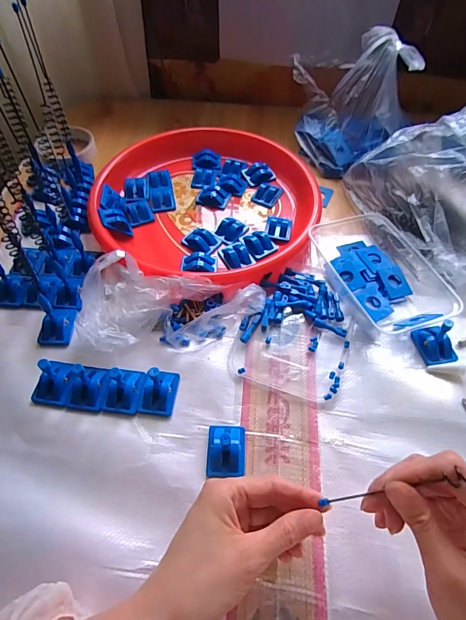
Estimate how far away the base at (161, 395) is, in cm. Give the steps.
Edges: (156, 368), (146, 414)
Physical span ≈ 4.6 cm
Span in pixels = √((156 - 146)² + (414 - 368)²) = 47 px
Focal length ≈ 380 px
Distance = focal length × physical span / span in pixels = 380 × 4.6 / 47 = 37.2 cm
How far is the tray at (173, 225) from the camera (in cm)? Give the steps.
Edges: (87, 207), (322, 207)
Physical span ≈ 31.6 cm
Span in pixels = 322 - 87 = 235 px
Distance = focal length × physical span / span in pixels = 380 × 31.6 / 235 = 51.1 cm
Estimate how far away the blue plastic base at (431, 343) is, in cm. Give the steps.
Edges: (410, 337), (453, 324)
Physical span ≈ 4.6 cm
Span in pixels = √((453 - 410)² + (337 - 324)²) = 45 px
Distance = focal length × physical span / span in pixels = 380 × 4.6 / 45 = 38.8 cm
